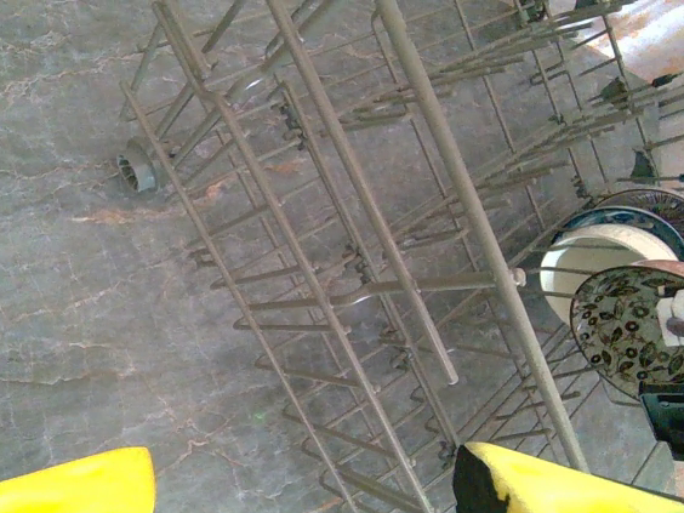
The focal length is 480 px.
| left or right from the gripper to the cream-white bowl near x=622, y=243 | Right. |
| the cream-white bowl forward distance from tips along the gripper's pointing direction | 12 in. |
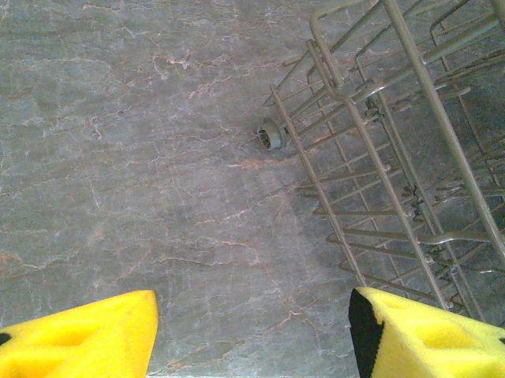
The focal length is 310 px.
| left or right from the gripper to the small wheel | Right. |
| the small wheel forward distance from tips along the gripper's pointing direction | 9 in. |
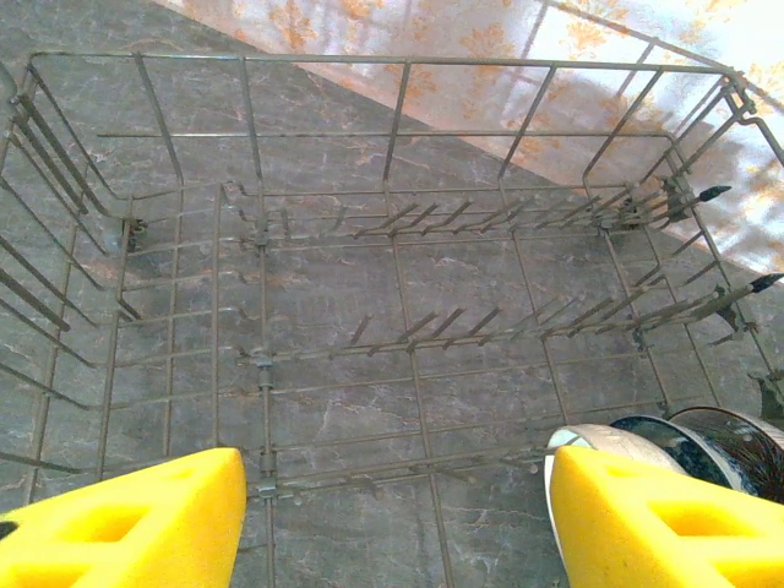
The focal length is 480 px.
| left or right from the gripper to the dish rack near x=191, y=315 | Left. |
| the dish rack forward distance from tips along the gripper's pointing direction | 11 in. |
